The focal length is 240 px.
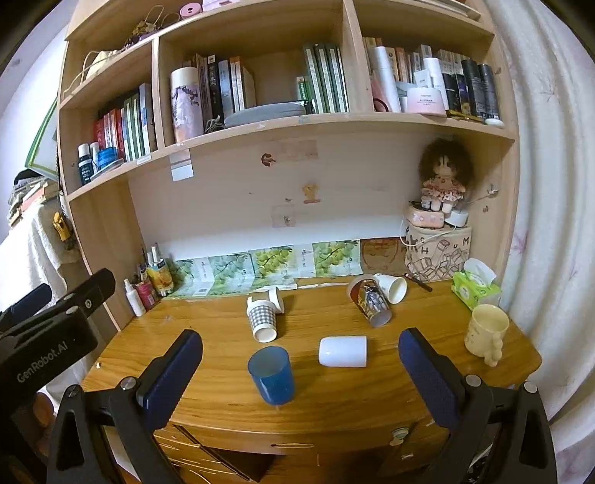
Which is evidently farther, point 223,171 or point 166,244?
point 166,244

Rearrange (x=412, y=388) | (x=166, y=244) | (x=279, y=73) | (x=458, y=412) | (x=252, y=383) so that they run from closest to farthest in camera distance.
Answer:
(x=458, y=412) < (x=412, y=388) < (x=252, y=383) < (x=279, y=73) < (x=166, y=244)

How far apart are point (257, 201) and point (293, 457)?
104.5cm

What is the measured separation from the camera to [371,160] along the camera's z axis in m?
0.65

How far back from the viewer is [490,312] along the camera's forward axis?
36.1 cm

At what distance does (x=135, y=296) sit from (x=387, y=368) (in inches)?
29.36

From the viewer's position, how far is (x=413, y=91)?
0.34m

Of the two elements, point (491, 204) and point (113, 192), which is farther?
point (113, 192)

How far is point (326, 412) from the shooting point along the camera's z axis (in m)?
0.32

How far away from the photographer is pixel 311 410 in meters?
0.32

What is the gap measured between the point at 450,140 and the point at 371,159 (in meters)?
0.29

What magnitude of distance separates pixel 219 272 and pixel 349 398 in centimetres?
60.7

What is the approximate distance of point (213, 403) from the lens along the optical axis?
345 mm

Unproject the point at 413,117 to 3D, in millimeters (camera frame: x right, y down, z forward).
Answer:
(203, -227, 345)

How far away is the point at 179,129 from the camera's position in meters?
0.38

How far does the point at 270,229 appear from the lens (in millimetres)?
738

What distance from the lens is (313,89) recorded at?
452mm

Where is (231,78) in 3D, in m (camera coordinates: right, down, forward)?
(-0.154, -0.386, 0.444)

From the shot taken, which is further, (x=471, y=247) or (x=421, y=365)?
(x=471, y=247)

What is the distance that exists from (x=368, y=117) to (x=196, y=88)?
340 mm

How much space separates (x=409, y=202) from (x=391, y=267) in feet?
0.76

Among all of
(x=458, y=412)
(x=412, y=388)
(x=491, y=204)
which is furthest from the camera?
(x=491, y=204)

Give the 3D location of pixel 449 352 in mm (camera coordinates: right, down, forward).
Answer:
(315, 221, 373)
